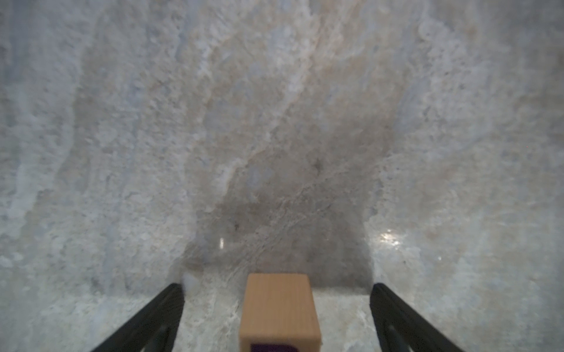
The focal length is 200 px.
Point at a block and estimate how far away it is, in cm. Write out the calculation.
Pixel: (279, 318)
Edges: (242, 312), (316, 312)
Size in pixels = 316 - 242 = 74 px
Real size ≈ 2.8 cm
Distance = focal length × real size / size in pixels = 200 × 2.8 / 74 = 7.6 cm
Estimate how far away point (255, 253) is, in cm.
9.3
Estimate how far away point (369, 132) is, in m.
0.079
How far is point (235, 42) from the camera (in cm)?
7.0
